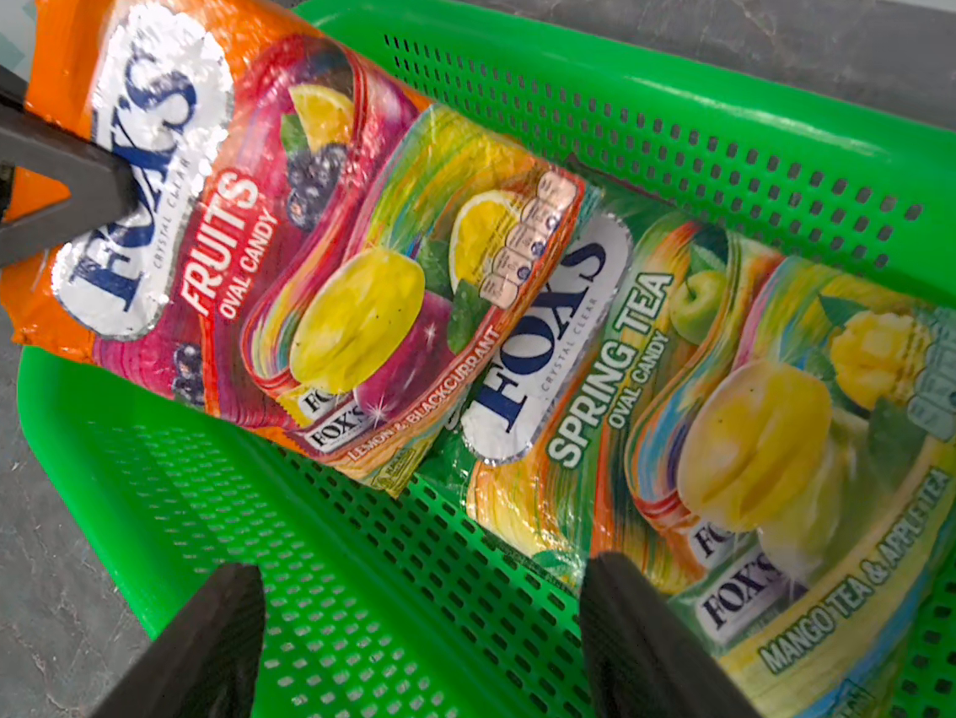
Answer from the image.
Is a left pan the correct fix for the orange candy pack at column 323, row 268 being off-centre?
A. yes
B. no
A
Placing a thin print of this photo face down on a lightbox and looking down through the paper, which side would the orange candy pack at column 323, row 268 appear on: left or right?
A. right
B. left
A
